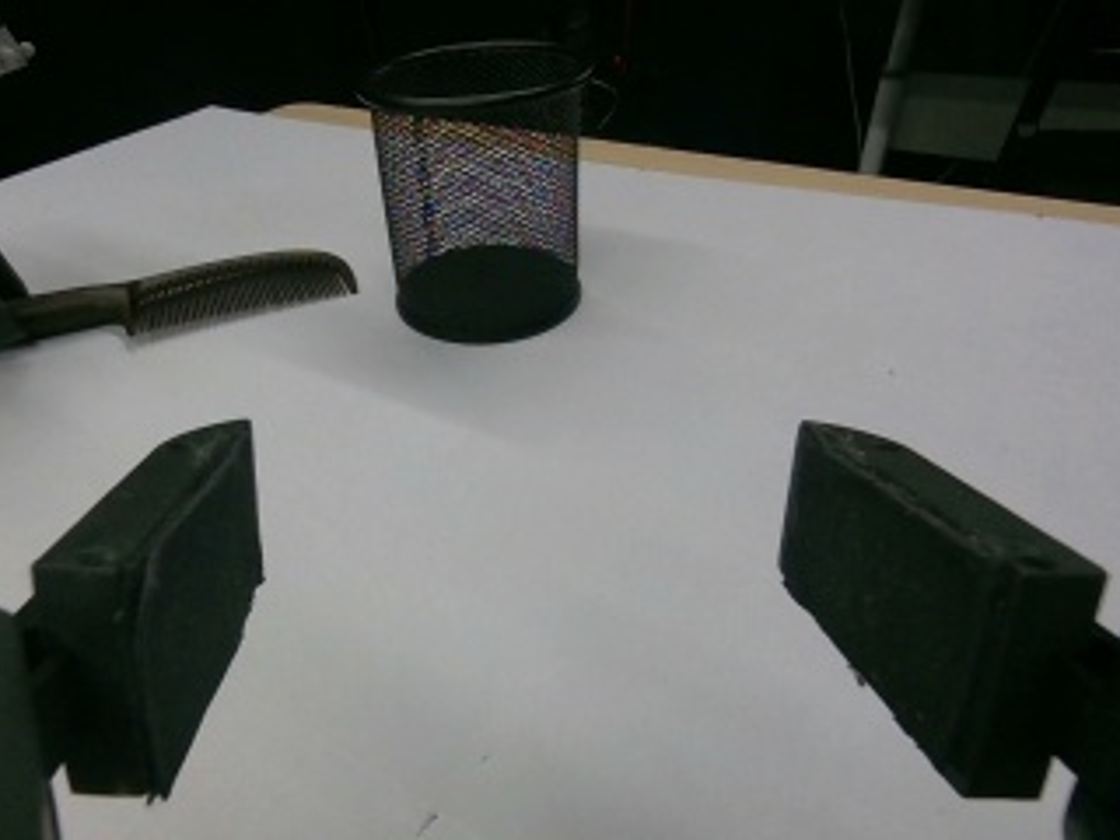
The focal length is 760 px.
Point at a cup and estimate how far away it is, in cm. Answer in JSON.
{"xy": [477, 103], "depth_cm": 25.5}
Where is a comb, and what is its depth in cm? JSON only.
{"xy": [239, 288], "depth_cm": 36.2}
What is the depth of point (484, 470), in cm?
25.4
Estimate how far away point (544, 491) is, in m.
0.24
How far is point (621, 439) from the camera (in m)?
0.26
